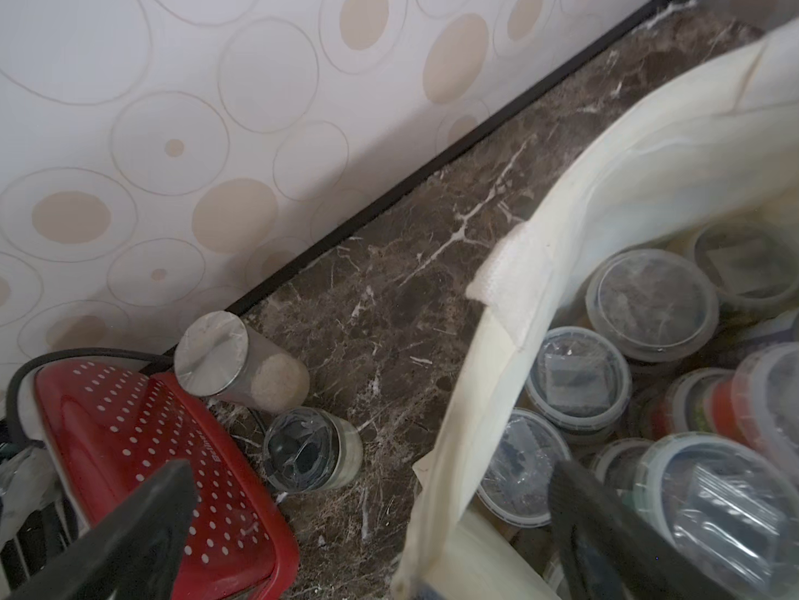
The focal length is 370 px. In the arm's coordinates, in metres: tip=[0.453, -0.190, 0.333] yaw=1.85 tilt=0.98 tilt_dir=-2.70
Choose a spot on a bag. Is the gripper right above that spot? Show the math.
Bag: pixel (772, 134)
Where the gripper would land: (446, 481)
Offset right in the picture ≈ 0.196 m
Offset up in the picture ≈ 0.148 m
Picture right, in the arm's axes = (cos(yaw), sin(yaw)) = (cos(1.85), sin(1.85)) = (-0.276, 0.961)
Picture up, in the arm's axes = (-sin(yaw), cos(yaw)) = (-0.961, -0.276)
Move = offset right · picture right + offset up · picture up = 0.196 · (-0.276, 0.961) + 0.148 · (-0.961, -0.276) = (-0.196, 0.148) m
New position = tip + move = (0.453, -0.190) + (-0.196, 0.148) = (0.257, -0.042) m
Length of the move = √((-0.196)² + 0.148²) = 0.246 m
Lined up (within 0.02 m)? 0.246 ≥ 0.02, so no
